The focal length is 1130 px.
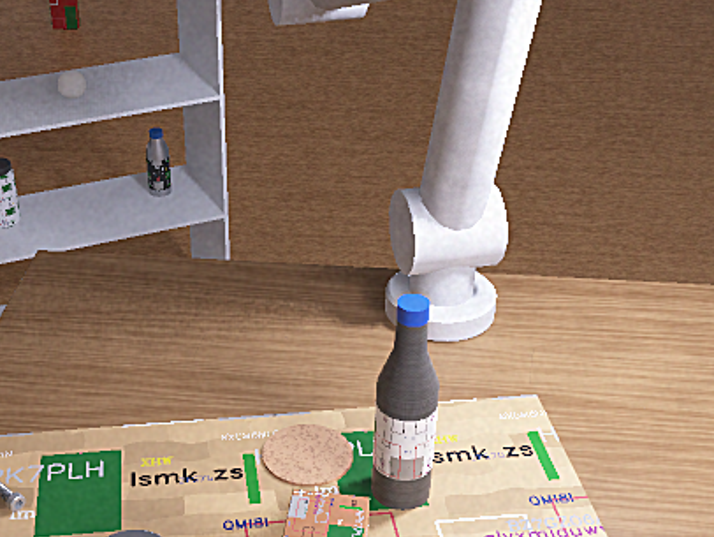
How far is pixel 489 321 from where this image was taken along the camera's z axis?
1.42m

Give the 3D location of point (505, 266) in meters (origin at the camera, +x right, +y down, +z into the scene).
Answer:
(0.358, -0.004, 2.786)

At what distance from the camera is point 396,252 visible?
1.40 meters

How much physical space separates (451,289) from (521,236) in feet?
5.12

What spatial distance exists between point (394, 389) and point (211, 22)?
4.331 feet

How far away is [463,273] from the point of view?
1380 mm

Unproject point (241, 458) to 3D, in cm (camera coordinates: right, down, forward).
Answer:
(-12.3, 20.4, 119.6)

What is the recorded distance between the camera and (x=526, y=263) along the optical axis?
2.80 metres

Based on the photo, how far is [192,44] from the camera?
235.2 centimetres

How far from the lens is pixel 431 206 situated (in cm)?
131.9

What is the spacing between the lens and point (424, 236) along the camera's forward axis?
1.32 metres

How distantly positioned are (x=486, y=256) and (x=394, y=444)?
342mm

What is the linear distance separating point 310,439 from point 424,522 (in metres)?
0.16

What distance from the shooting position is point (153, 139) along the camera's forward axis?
239.9 centimetres

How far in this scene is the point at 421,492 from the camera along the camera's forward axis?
1.14 meters

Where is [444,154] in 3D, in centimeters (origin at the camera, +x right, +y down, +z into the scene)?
(9.5, -12.6, 125.9)

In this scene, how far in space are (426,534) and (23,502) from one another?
407 millimetres
